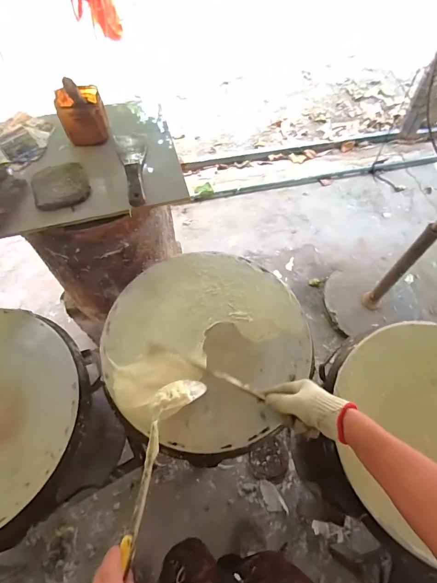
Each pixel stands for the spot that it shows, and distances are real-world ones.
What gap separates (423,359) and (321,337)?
94.6cm

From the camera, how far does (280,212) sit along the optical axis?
6.193 ft

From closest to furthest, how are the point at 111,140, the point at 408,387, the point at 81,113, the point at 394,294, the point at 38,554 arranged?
1. the point at 408,387
2. the point at 81,113
3. the point at 111,140
4. the point at 38,554
5. the point at 394,294

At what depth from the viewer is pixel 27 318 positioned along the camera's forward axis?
66.8cm

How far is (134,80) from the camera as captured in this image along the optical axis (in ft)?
7.964

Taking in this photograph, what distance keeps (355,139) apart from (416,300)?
1.300 meters

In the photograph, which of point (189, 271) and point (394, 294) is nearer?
point (189, 271)

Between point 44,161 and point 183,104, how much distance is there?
1.989m

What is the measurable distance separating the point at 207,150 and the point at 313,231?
0.959 meters

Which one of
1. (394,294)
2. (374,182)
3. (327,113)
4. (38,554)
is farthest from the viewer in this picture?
(327,113)

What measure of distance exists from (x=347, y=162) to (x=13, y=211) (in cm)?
196.6

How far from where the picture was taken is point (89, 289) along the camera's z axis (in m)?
0.887

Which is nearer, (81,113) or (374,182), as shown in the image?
(81,113)

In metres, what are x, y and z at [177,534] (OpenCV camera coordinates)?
(-0.138, 0.823, 1.160)

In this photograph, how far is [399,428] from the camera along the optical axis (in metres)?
0.583

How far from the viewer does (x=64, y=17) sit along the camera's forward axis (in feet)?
6.627

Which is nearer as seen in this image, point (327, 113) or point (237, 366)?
point (237, 366)

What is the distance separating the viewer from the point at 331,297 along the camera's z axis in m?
1.596

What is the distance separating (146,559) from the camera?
113.7cm

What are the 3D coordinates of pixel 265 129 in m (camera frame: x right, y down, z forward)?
(0.327, -1.126, 2.376)

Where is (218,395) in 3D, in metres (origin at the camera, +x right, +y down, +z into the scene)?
(0.000, 0.183, 0.599)

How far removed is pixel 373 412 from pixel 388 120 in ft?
7.756

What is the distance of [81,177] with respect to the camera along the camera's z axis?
2.456ft
